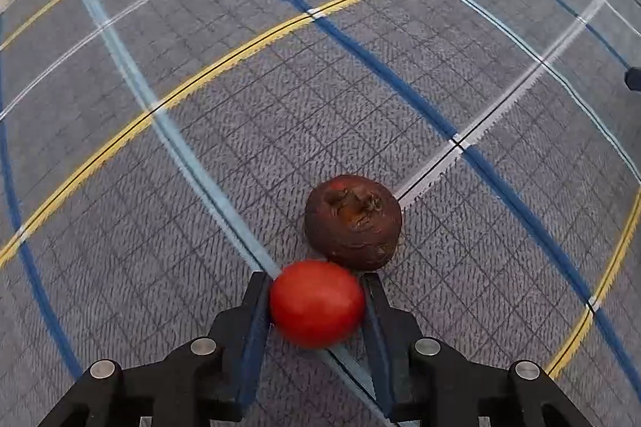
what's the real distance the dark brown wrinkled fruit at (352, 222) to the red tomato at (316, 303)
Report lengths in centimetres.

Approximately 3.1 centimetres.

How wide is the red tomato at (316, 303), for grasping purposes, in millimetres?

About 31 millimetres, judging by the image.

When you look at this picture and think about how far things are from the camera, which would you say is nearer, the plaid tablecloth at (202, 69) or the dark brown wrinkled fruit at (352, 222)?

The dark brown wrinkled fruit, it seems.

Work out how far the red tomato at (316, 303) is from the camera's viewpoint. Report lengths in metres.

Estimated at 0.099 metres.

